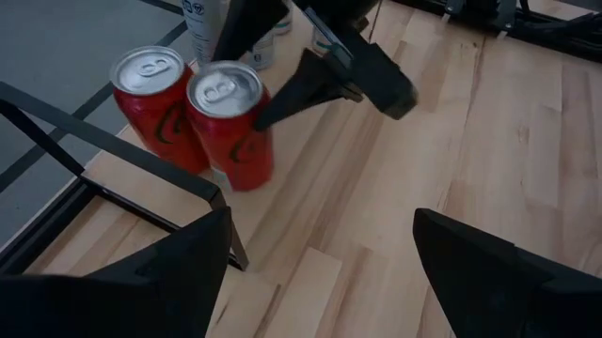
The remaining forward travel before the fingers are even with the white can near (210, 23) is 8 in.
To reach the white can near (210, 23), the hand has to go left.
